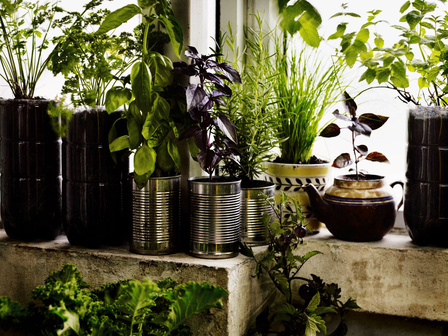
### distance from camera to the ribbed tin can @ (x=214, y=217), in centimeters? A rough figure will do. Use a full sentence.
Looking through the camera, the ribbed tin can @ (x=214, y=217) is about 95 centimeters away.

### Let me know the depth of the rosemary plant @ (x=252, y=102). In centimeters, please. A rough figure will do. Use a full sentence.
The distance from the camera to the rosemary plant @ (x=252, y=102) is 102 centimeters.

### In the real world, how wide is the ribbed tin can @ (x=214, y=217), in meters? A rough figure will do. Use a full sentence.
The true width of the ribbed tin can @ (x=214, y=217) is 0.07 meters.

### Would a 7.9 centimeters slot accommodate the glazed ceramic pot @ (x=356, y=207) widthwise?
No

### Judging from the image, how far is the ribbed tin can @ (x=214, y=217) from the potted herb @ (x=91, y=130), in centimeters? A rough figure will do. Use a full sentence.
A string stretched from the ribbed tin can @ (x=214, y=217) to the potted herb @ (x=91, y=130) would measure 22 centimeters.

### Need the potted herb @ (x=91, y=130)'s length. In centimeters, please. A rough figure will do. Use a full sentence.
In real life, the potted herb @ (x=91, y=130) is about 35 centimeters long.

